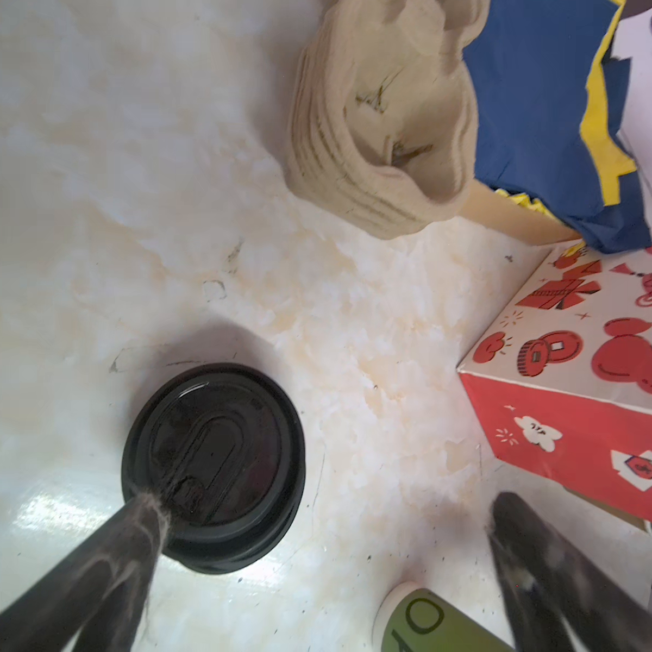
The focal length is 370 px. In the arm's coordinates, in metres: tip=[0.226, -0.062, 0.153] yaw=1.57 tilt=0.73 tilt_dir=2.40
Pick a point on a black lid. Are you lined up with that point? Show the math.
Black lid: at (215, 442)
Where the gripper would land, going straight down: (205, 424)
Offset right in the image ≈ 0.005 m
Offset up in the image ≈ -0.009 m
Image right, in the arm's axes = (cos(yaw), sin(yaw)) = (cos(1.57), sin(1.57)) = (0.001, 1.000)
Image up, in the arm's axes = (-sin(yaw), cos(yaw)) = (-1.000, 0.001)
Move = offset right × image right + offset up × image up = 0.005 × (0.001, 1.000) + (-0.009) × (-1.000, 0.001) = (0.009, 0.005) m
New position = tip + move = (0.226, -0.062) + (0.009, 0.005) = (0.235, -0.057) m
Length of the move = √(0.009² + 0.005²) = 0.010 m
Lined up (within 0.02 m)? 0.010 < 0.02, so yes
